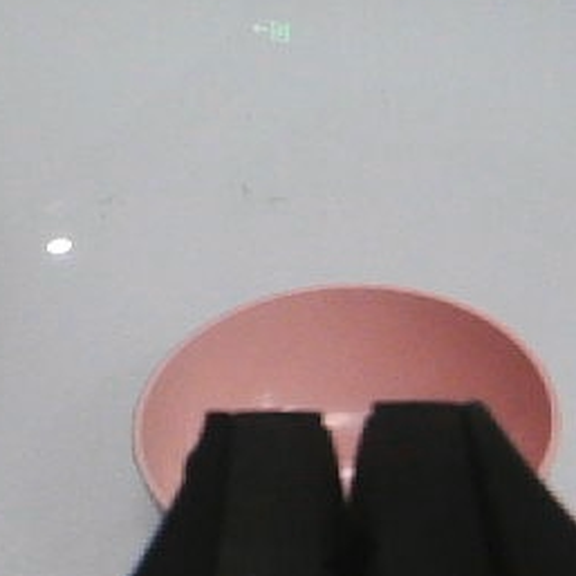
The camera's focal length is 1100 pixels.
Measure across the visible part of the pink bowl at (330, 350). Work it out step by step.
True size: about 13.2 cm
Opposite edges: (137, 406), (544, 369)
Apparent size = sqrt((544 - 137)^2 + (406 - 369)^2) = 409 px
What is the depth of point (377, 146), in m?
0.64
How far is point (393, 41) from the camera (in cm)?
78.1
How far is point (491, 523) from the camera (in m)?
0.09
